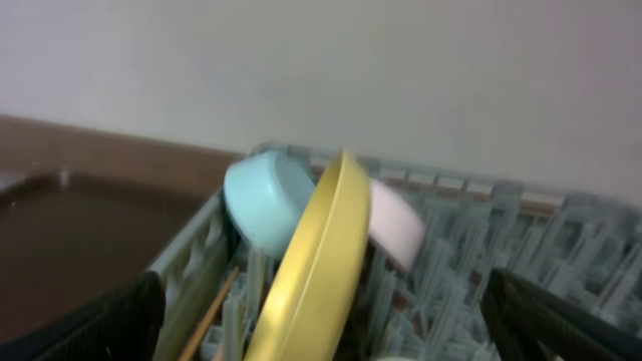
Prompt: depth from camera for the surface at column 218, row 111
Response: About 61.1 cm.

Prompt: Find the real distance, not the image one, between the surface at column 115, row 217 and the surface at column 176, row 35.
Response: About 33.4 cm.

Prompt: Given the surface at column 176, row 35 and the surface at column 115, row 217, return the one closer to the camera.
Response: The surface at column 115, row 217.

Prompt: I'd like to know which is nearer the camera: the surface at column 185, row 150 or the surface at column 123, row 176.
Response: The surface at column 123, row 176.

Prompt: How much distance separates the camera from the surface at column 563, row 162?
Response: About 58.2 cm.

